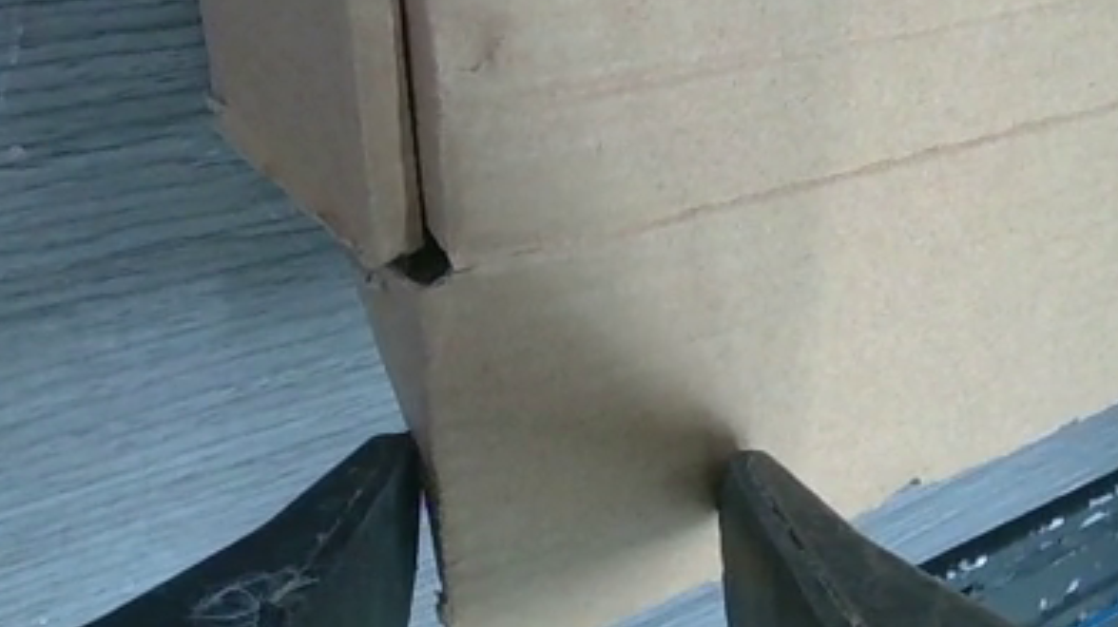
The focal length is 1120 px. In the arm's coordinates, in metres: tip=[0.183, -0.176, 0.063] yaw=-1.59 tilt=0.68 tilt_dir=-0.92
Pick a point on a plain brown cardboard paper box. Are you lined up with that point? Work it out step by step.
Plain brown cardboard paper box: at (868, 49)
Spot straight below the gripper: (558, 451)
Gap right in the picture ≈ 0.030 m
Gap up in the picture ≈ 0.054 m
Picture right, in the arm's axes = (cos(yaw), sin(yaw)) = (cos(-1.59), sin(-1.59)) = (-0.019, -1.000)
Picture up, in the arm's axes = (-sin(yaw), cos(yaw)) = (1.000, -0.019)
Move = gap right * picture right + gap up * picture up = 0.030 * (-0.019, -1.000) + 0.054 * (1.000, -0.019) = (0.053, -0.031) m
New position = tip + move = (0.183, -0.176) + (0.053, -0.031) = (0.236, -0.207) m
Length of the move = sqrt(0.053^2 + (-0.031)^2) = 0.061 m
Lined up (within 0.02 m)? 0.061 >= 0.02, so no
